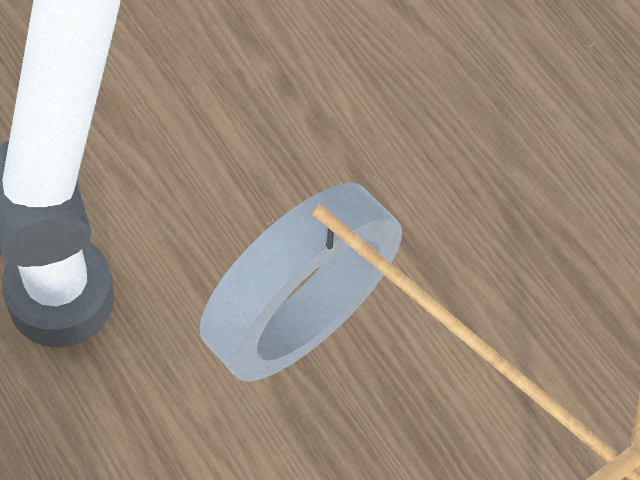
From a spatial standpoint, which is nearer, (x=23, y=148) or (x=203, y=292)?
(x=23, y=148)

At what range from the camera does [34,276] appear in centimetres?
90.5

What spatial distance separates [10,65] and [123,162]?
115 mm

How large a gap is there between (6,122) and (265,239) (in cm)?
44.2

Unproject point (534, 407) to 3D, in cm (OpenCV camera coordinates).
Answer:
(13.6, 10.7, 95.6)

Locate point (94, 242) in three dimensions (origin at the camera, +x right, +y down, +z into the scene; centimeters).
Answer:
(-15.0, 0.2, 100.1)

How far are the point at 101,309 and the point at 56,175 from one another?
0.161 m

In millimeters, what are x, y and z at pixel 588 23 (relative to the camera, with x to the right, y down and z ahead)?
(196, -158, 1100)

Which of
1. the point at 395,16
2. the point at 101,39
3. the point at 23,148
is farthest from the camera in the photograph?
the point at 395,16

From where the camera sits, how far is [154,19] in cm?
108.8

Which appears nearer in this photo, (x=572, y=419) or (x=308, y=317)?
(x=572, y=419)

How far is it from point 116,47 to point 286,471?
33.9cm

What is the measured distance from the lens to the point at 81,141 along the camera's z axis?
0.795 metres

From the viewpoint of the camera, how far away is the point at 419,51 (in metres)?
1.083

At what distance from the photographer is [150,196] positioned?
3.342ft

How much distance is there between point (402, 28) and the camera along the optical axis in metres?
1.092

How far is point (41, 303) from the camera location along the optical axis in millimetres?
938

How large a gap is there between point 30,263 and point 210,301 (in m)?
0.232

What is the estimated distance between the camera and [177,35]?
3.549ft

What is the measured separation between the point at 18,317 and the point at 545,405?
0.407 meters

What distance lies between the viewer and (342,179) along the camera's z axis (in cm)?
103.0

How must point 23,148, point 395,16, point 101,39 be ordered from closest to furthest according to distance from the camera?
point 101,39 → point 23,148 → point 395,16

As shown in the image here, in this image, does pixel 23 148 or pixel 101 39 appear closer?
pixel 101 39
